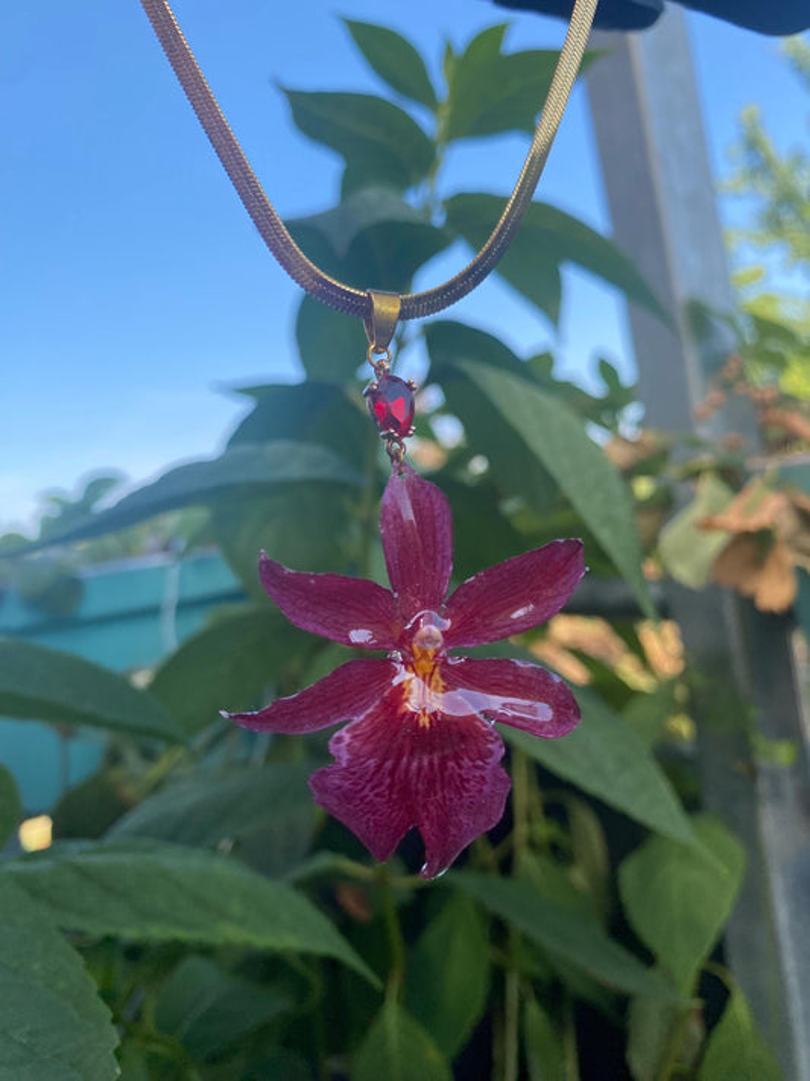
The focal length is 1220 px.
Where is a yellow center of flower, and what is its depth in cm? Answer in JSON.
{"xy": [426, 668], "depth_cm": 16.1}
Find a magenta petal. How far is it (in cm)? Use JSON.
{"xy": [415, 782], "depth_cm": 15.8}
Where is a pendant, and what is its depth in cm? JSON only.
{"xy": [386, 385], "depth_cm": 17.9}
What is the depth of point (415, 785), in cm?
15.8
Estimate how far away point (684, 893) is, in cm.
25.9
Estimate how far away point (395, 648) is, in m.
0.161
